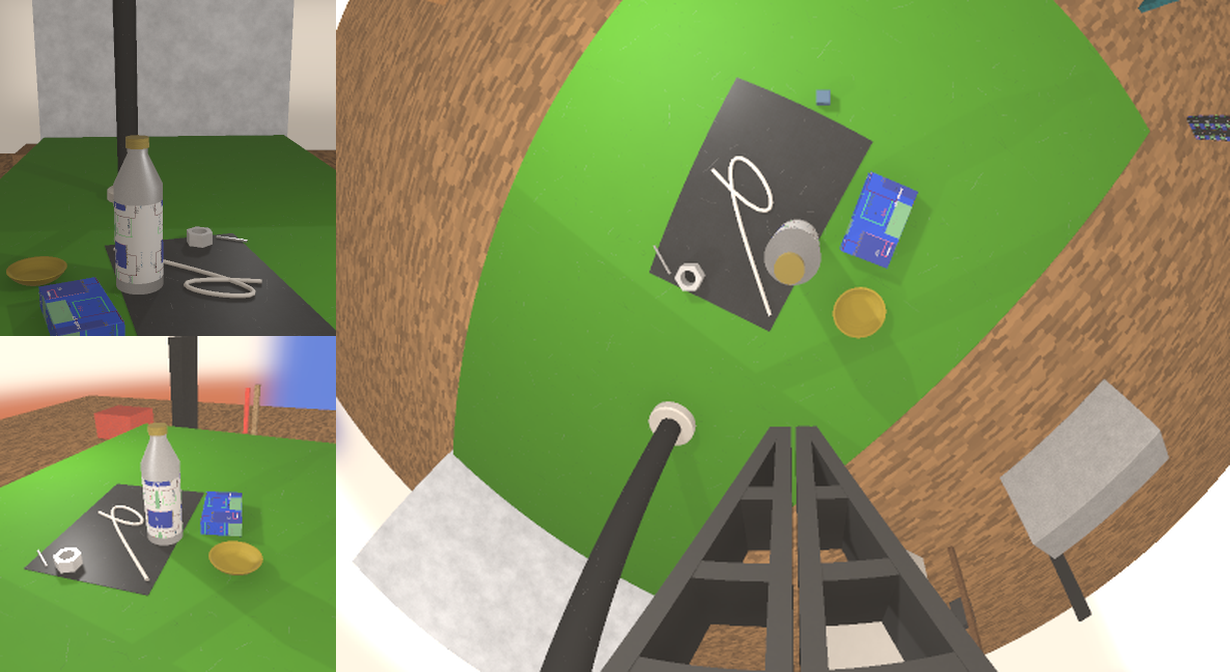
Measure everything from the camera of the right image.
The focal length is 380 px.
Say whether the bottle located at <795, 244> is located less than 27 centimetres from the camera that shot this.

no

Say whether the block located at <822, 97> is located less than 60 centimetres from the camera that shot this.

yes

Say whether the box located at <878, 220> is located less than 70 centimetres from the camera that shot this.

yes

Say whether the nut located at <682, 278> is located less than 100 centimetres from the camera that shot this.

yes

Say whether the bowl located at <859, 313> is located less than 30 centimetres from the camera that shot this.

no

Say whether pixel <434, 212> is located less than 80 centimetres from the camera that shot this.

no

